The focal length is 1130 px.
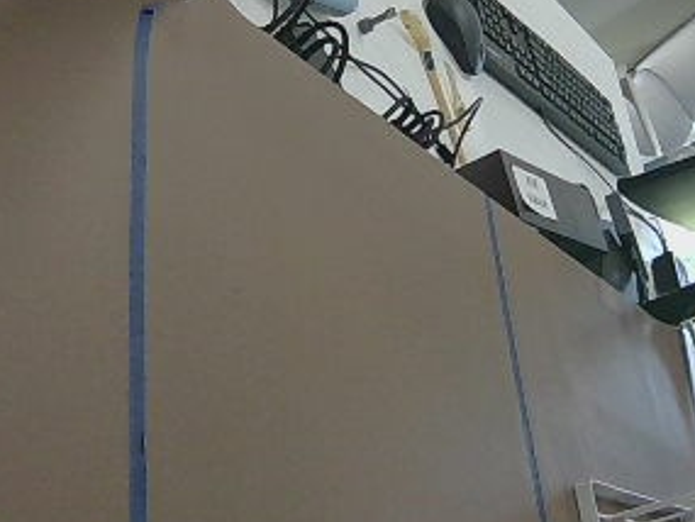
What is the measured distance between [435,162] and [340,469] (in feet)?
1.092

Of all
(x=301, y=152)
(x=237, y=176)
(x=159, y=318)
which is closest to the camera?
(x=159, y=318)

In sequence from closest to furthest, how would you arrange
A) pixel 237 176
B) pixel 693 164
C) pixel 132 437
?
1. pixel 132 437
2. pixel 237 176
3. pixel 693 164

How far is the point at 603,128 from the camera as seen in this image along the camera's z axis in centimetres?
164.1

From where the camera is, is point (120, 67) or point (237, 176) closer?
point (120, 67)

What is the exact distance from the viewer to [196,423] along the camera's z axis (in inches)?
22.17

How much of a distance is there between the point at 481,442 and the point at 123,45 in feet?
1.206

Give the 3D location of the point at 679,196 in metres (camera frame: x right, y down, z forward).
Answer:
(0.363, -0.070, 1.223)

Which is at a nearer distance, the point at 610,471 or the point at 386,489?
the point at 386,489

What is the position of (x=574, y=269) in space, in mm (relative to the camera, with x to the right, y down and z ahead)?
(216, 8, 1075)

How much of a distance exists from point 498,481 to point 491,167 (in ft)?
1.388

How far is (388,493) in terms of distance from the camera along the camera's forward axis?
26.67 inches

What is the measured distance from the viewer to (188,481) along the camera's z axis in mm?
545

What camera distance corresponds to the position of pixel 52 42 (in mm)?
578

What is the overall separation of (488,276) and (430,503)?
0.247 meters

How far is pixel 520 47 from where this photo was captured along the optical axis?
4.830 feet

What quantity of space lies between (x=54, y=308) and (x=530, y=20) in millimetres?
1212

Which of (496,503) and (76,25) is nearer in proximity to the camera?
(76,25)

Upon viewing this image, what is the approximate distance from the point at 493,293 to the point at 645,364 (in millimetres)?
304

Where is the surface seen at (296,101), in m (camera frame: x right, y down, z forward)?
(-0.034, -0.107, 0.758)

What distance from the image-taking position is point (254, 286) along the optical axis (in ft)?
2.112

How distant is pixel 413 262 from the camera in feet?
2.663

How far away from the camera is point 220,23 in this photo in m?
0.715
